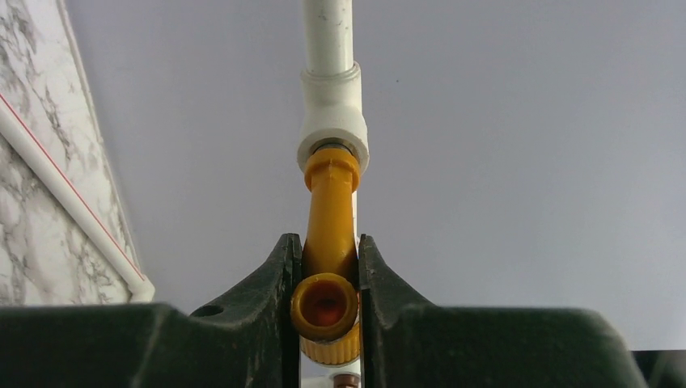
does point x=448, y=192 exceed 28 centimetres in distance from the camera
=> yes
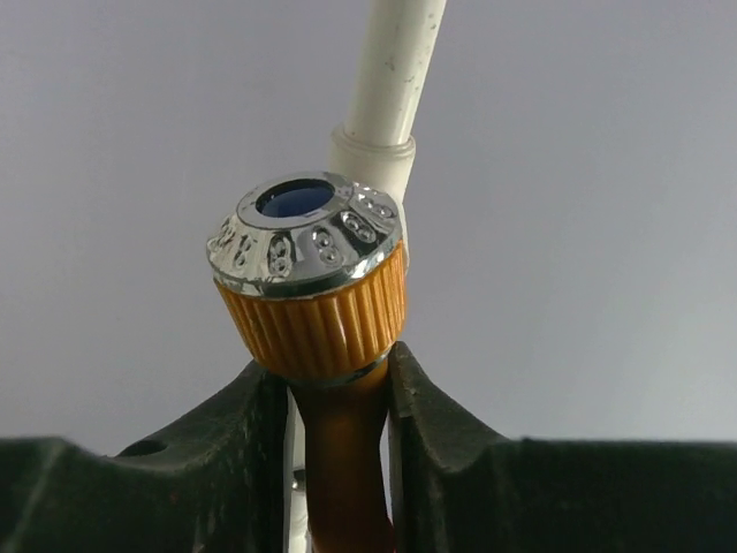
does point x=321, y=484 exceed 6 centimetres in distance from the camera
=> yes
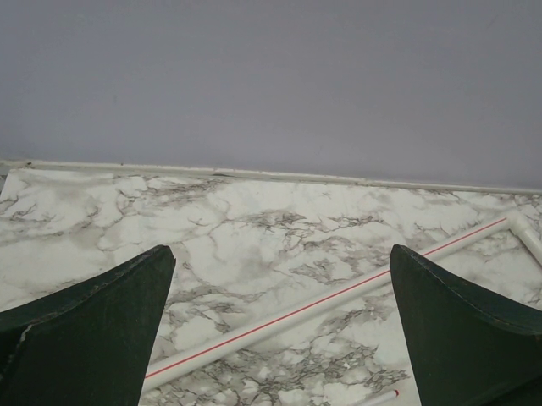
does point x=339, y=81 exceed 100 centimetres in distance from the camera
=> no
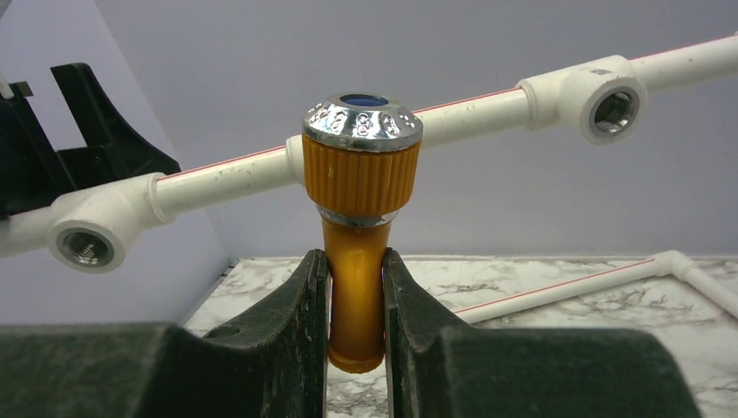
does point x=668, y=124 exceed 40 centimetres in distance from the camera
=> yes
